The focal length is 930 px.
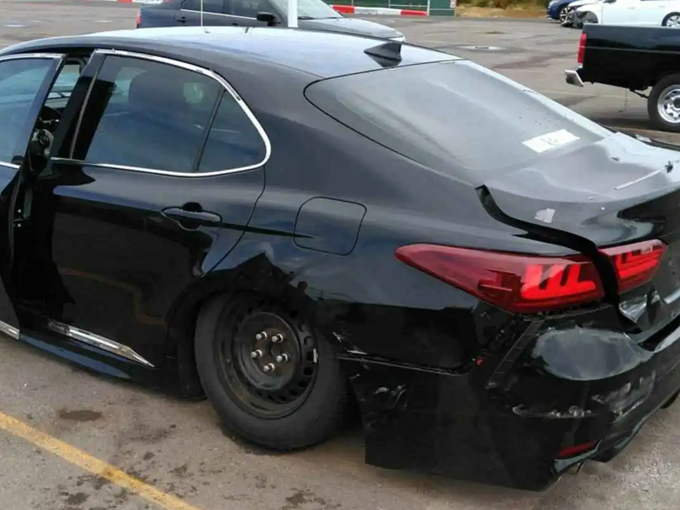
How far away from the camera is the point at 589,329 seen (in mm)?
3093

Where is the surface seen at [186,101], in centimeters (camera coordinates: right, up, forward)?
(-64, 64, 384)

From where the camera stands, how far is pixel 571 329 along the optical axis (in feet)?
10.0

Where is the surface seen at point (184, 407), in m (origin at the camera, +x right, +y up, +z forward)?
(-0.70, -0.69, 4.15)

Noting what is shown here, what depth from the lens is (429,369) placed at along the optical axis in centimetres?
313

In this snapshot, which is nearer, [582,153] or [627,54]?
[582,153]

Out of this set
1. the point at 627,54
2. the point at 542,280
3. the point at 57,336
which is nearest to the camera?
the point at 542,280

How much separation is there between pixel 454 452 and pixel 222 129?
154cm

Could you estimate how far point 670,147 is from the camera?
4.29 metres

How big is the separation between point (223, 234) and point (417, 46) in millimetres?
1637

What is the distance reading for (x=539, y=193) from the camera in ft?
10.7

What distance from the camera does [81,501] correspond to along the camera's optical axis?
3.38m

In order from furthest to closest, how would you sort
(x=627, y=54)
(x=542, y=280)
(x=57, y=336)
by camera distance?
(x=627, y=54) → (x=57, y=336) → (x=542, y=280)

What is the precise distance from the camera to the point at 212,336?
3701mm

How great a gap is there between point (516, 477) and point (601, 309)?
637mm

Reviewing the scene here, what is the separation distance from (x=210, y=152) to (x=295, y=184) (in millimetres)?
483

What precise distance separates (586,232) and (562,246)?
99mm

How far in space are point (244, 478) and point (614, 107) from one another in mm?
11369

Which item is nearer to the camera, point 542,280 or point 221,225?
point 542,280

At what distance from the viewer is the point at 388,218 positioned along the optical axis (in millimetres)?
3202

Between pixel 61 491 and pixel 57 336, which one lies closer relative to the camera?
pixel 61 491

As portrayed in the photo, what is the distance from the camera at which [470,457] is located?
3.19m

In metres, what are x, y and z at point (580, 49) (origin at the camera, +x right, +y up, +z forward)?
(3.00, 2.57, 11.85)
